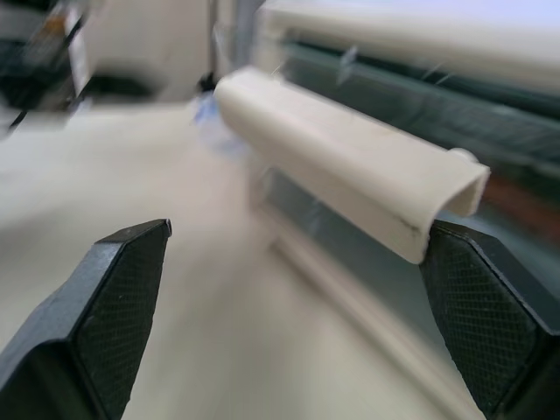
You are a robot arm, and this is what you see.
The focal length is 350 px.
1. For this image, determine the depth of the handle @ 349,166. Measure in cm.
about 10.1 cm
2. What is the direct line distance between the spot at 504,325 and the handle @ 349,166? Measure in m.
about 0.055 m
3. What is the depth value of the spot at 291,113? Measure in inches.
about 5.4 in
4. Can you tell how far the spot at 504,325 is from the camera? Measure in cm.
about 6.2 cm
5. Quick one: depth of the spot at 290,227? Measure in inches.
about 11.2 in
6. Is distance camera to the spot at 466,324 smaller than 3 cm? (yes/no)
no
